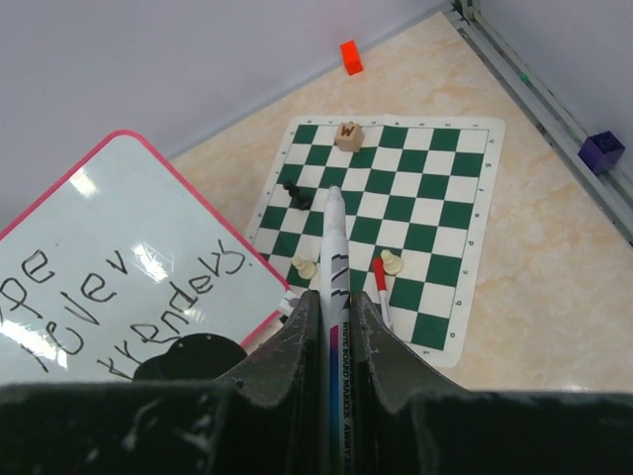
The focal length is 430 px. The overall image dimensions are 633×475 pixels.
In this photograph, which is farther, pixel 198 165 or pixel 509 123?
pixel 198 165

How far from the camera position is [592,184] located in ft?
1.552

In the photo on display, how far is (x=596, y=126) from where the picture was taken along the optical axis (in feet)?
1.645

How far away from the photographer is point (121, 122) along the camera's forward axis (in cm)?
73.5

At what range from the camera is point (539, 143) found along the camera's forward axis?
0.514 m

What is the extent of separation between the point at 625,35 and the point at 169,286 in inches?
21.57

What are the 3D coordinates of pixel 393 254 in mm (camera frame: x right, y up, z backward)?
(97, -22, -531)

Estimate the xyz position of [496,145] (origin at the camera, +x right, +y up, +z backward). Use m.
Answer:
(0.233, 0.119, -0.537)

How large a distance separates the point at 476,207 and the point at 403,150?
137mm

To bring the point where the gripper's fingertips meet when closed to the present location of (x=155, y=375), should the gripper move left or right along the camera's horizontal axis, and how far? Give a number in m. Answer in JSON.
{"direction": "left", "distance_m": 0.107}

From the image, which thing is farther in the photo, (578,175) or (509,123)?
(509,123)

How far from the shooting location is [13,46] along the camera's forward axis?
1.969 feet

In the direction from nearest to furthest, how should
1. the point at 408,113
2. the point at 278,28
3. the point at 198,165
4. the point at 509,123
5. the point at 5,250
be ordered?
the point at 5,250
the point at 509,123
the point at 408,113
the point at 278,28
the point at 198,165

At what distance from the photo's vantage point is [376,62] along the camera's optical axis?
0.688 meters

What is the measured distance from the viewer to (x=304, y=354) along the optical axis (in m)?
0.088

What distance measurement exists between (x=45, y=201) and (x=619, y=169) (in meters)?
0.670

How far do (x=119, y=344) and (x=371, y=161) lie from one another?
1.307 ft

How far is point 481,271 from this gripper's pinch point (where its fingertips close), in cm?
37.7

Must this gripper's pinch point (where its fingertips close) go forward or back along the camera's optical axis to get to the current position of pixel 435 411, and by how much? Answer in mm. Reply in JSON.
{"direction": "back", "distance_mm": 117}

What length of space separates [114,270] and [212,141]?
0.334 metres

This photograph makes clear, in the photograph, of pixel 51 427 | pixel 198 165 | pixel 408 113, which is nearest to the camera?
pixel 51 427

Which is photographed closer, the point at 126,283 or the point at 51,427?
the point at 51,427

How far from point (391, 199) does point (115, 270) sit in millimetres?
347

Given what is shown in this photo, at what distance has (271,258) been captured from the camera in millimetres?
604

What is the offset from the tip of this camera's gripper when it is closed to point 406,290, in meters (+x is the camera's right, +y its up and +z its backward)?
(0.101, -0.042, -0.356)

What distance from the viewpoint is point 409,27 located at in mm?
698

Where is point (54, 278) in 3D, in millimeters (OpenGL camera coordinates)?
(-293, -46, -502)
